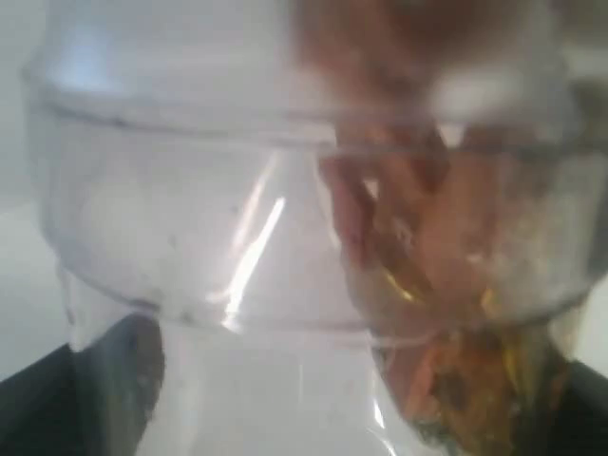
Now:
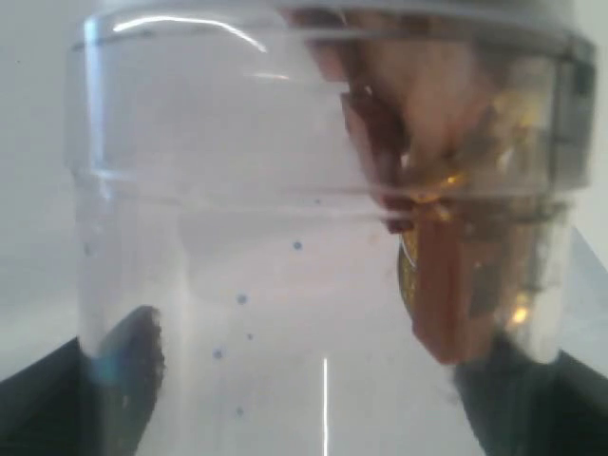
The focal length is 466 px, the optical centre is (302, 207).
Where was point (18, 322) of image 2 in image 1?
out of view
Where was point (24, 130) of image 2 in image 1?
out of view
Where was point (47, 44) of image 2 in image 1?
out of view
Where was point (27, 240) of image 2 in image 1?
out of view
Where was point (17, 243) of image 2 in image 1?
out of view
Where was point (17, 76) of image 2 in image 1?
out of view
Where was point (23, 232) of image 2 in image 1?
out of view
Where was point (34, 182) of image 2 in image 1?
out of view
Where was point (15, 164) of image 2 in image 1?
out of view
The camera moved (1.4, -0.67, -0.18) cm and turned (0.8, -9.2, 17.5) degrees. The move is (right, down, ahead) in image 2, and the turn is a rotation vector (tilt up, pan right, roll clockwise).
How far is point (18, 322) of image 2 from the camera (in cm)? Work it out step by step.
Same point in image 1: out of view, so can't triangulate
Depth ≈ 39.4 cm
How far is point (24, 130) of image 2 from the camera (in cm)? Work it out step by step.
Same point in image 1: out of view, so can't triangulate
Depth ≈ 40.5 cm
